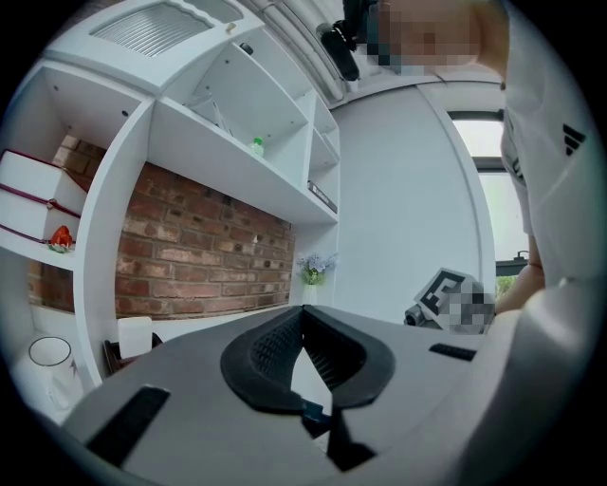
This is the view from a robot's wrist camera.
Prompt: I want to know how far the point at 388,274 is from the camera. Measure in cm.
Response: 60.7 cm

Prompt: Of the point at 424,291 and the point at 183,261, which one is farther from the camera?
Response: the point at 183,261

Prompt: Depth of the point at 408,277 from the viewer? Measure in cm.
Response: 55.8 cm

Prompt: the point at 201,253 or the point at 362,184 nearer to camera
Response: the point at 201,253

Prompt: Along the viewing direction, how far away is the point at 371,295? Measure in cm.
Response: 60.9 cm

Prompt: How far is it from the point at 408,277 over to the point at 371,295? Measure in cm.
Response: 19.3 cm

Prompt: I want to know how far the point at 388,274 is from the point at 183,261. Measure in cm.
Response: 83.7 cm

